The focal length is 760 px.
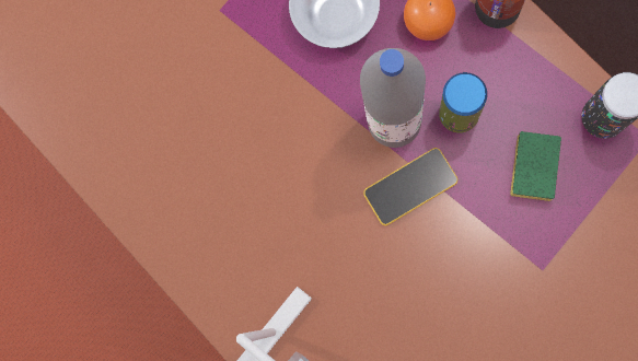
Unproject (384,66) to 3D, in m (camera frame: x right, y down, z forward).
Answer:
(0.081, -0.141, 0.931)

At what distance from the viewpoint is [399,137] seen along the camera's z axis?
1.157 metres

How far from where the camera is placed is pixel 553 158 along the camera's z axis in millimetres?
1168

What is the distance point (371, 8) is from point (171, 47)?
0.344 metres

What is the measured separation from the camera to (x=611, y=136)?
1.173m

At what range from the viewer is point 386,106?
0.995 meters

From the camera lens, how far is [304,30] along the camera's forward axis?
1.250 m

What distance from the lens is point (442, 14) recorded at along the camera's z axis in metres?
1.183

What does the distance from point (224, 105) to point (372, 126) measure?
27.3 centimetres

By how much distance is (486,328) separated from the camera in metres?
1.168

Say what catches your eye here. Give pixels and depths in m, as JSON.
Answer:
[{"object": "phone", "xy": [410, 186], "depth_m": 1.208}, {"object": "bottle", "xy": [393, 95], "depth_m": 0.977}, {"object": "sponge", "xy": [535, 166], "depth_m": 1.169}, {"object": "bowl", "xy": [334, 3], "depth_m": 1.276}]

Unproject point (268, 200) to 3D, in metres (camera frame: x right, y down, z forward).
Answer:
(-0.082, 0.033, 1.240)

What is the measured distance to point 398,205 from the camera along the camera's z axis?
47.45 inches

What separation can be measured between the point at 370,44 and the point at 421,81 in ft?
0.948
